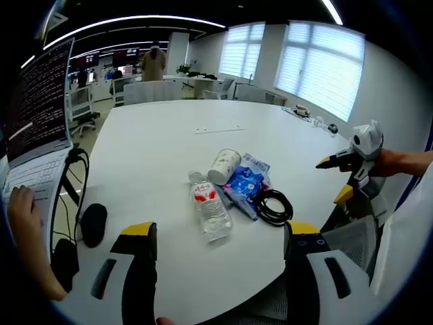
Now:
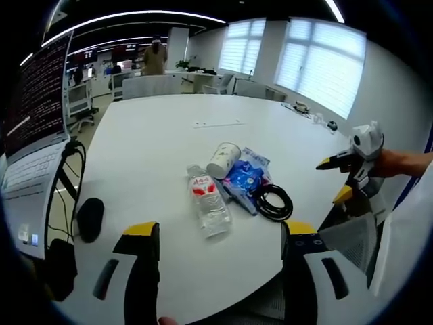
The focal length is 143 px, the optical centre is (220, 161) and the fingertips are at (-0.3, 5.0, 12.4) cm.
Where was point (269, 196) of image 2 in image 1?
[269, 201]
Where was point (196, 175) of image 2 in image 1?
[197, 181]
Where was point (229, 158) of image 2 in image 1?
[230, 164]
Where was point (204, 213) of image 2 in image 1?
[206, 219]
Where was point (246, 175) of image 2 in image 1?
[247, 180]
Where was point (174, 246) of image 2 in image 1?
[176, 251]
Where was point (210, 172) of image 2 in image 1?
[211, 178]
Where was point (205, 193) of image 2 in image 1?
[206, 200]
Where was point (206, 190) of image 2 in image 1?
[208, 196]
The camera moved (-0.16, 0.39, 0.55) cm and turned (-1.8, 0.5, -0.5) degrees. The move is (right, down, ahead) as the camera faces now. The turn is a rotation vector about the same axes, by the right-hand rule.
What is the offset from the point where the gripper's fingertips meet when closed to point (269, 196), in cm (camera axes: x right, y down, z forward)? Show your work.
In image 1: (269, 201)
Lens distortion: small
With the camera's turn undone = (269, 201) rotated by (1.8, -0.5, 0.5) degrees = (267, 197)
Disparity in x = 267 - 269 = -2 px, too small to triangulate
Estimated depth ≈ 35.4 cm
Right of the camera ≈ 12.9 cm
Down from the camera ≈ 9.1 cm
Offset = (right, down, depth) - fingertips = (12.9, 9.1, 35.4) - (-0.3, 5.0, 12.4) = (13.2, 4.1, 23.0) cm
Between the fingers? no
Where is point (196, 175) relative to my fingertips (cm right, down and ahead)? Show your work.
In image 1: (197, 181)
Lens distortion: small
With the camera's turn undone = (197, 181) rotated by (1.8, -0.5, 0.5) degrees = (196, 176)
Disparity in y = 176 - 175 = 1 px, too small to triangulate
Estimated depth ≈ 31.1 cm
Right of the camera = (x - centre x) · depth / focal length = (196 - 220) · 31.1 / 143 = -5.2 cm
Down from the camera = (y - centre y) · depth / focal length = (175 - 161) · 31.1 / 143 = 3.0 cm
Offset = (right, down, depth) - fingertips = (-5.2, 3.0, 31.1) - (-0.3, 5.0, 12.4) = (-4.9, -2.0, 18.7) cm
Between the fingers? no
